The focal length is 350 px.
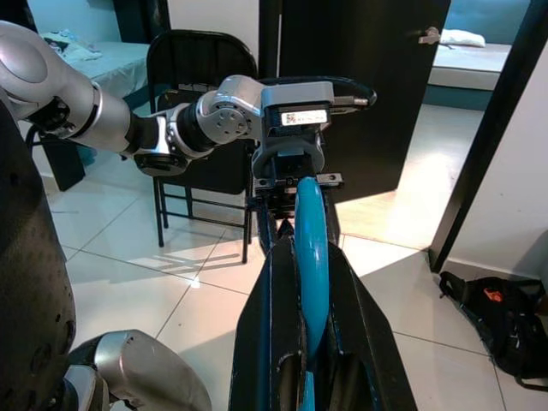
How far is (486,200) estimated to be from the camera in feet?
3.744

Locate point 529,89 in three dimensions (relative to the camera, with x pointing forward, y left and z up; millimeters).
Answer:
(984, -740, 330)

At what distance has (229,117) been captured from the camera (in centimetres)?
37.0

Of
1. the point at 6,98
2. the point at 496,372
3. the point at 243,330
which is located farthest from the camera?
the point at 496,372

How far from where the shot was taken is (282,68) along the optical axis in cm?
122.1

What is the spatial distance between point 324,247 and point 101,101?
14.25 inches

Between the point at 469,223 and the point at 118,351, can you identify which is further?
the point at 469,223

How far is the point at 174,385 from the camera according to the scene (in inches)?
20.14

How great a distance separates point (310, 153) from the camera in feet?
0.973

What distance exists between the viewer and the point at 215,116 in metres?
0.378

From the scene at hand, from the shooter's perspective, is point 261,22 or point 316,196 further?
point 261,22

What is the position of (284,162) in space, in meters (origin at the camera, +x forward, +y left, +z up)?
(0.293, -0.010, 0.035)

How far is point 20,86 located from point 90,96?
7.2 cm

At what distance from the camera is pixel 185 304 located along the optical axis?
1.229 m

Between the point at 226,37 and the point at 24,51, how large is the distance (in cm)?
85.0

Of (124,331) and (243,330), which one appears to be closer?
(243,330)

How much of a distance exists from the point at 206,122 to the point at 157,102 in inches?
36.89

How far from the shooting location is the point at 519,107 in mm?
1012

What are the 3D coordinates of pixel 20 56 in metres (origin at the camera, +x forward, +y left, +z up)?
(0.278, 0.205, 0.120)

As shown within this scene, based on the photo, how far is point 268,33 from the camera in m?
1.076

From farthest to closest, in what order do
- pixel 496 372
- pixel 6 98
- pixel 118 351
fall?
pixel 496 372, pixel 118 351, pixel 6 98

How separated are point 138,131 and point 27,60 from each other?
139 millimetres

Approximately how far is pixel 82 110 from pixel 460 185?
4.033ft
